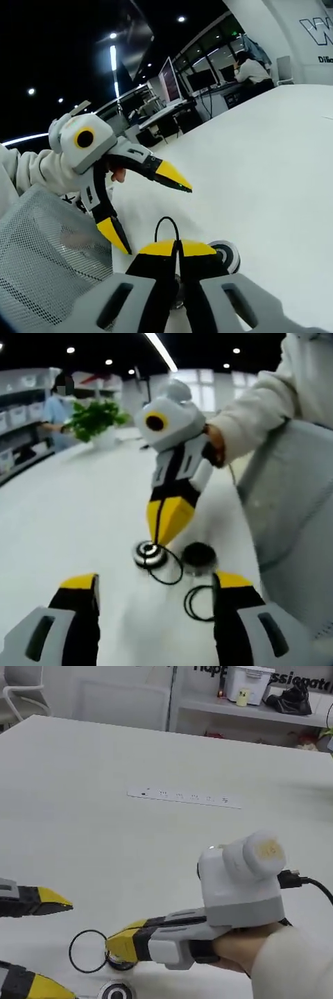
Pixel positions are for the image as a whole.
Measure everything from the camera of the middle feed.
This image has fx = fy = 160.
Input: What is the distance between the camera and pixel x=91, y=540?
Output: 22.2 cm
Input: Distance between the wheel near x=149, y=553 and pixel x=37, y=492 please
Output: 49.5 cm
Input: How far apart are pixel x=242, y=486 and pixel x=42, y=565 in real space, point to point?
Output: 43.0 cm
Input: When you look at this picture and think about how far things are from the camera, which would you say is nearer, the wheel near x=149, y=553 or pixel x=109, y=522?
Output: the wheel near x=149, y=553
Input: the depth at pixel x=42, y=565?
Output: 17.0 cm
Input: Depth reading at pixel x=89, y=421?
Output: 67.2 cm
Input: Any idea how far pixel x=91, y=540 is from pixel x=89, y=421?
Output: 71.3 cm
